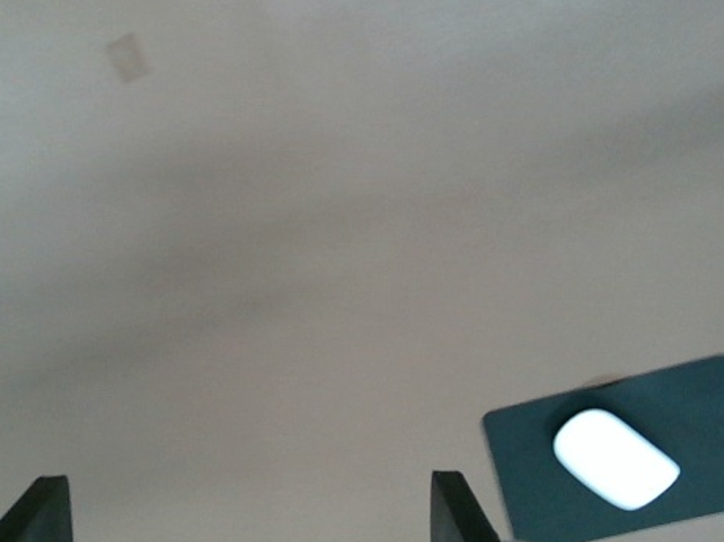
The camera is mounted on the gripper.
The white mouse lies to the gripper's right.
